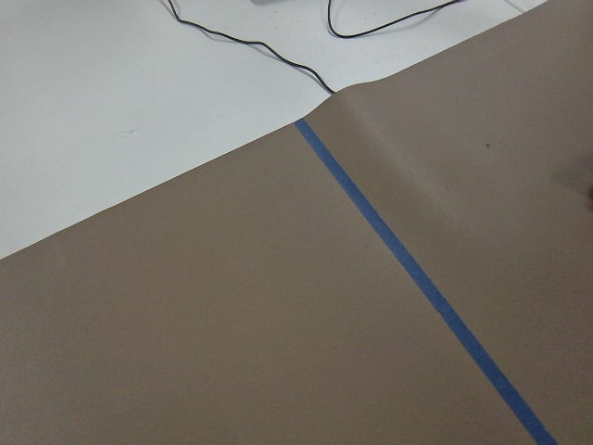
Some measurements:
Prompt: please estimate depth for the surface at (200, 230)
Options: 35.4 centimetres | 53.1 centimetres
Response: 35.4 centimetres

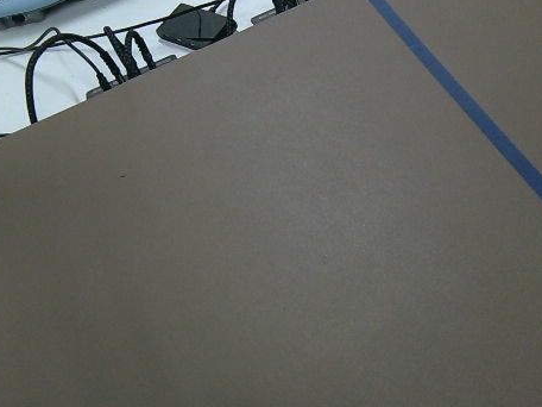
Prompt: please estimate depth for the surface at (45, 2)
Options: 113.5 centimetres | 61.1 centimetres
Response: 61.1 centimetres

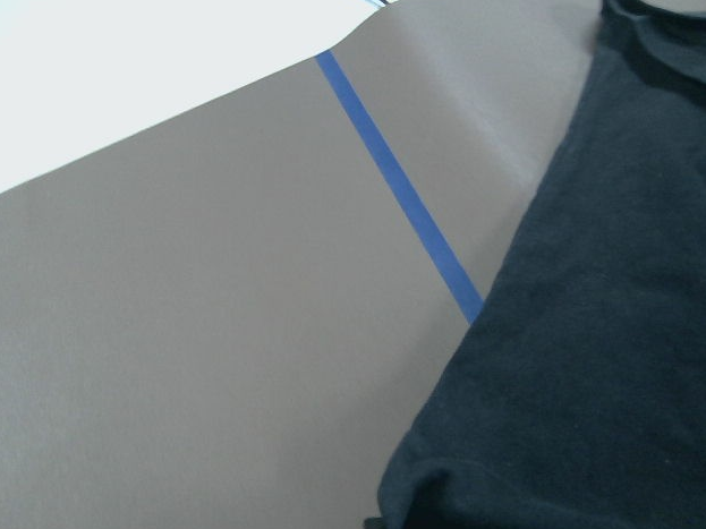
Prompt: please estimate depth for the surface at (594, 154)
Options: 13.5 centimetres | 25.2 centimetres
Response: 25.2 centimetres

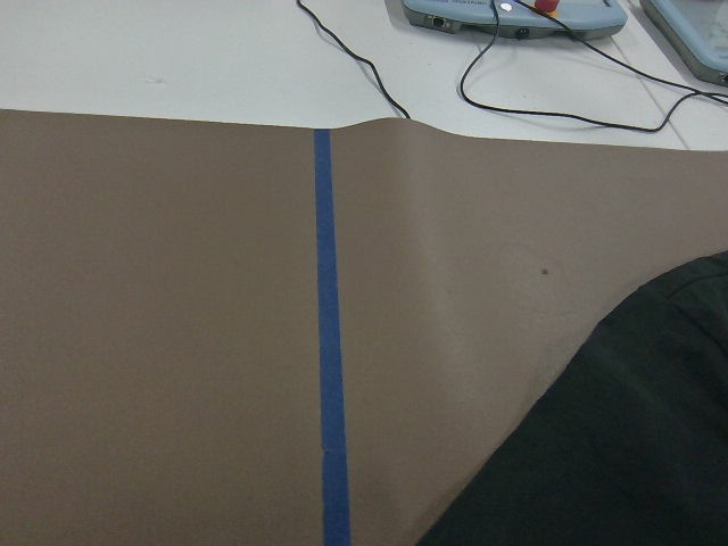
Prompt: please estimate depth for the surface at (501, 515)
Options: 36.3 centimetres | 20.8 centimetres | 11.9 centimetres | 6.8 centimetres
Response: 20.8 centimetres

